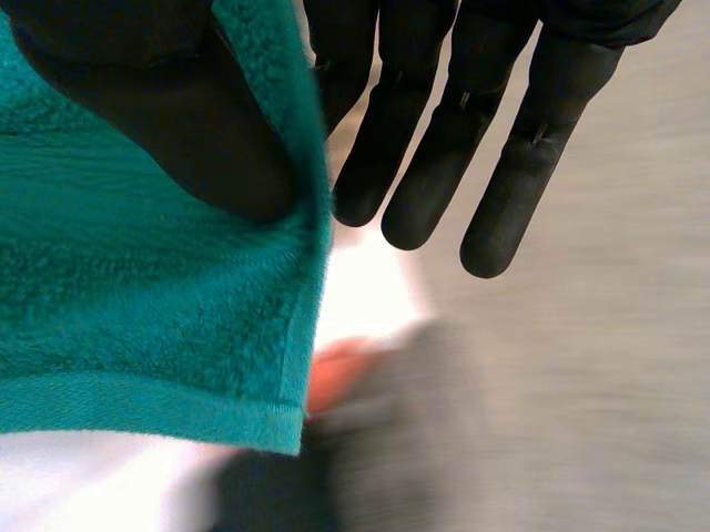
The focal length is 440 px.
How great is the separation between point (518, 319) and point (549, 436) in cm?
14.6

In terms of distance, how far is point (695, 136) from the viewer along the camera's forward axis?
0.45 metres

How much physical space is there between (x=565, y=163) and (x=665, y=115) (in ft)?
0.35

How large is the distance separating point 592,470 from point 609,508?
1.77 inches

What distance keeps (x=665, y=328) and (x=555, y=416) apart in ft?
0.54

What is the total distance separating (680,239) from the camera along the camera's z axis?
18.77 inches

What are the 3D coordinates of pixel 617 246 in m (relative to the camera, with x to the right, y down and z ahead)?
(0.310, -0.018, 0.506)

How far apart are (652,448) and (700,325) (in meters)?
0.15

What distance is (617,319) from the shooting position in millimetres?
517

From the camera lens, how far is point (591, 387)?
532 millimetres

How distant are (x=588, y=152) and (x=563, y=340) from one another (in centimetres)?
23.1

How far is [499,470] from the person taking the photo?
1.701ft

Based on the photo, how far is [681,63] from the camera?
45.1 centimetres

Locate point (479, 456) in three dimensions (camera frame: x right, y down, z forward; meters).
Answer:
(0.150, 0.225, 0.505)

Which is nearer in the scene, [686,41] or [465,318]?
[686,41]

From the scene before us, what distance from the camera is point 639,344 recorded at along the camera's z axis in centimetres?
50.8

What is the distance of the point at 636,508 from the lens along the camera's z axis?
19.77 inches

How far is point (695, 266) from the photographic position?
0.47 m

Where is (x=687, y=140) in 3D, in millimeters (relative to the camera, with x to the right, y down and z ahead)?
(356, -129, 458)
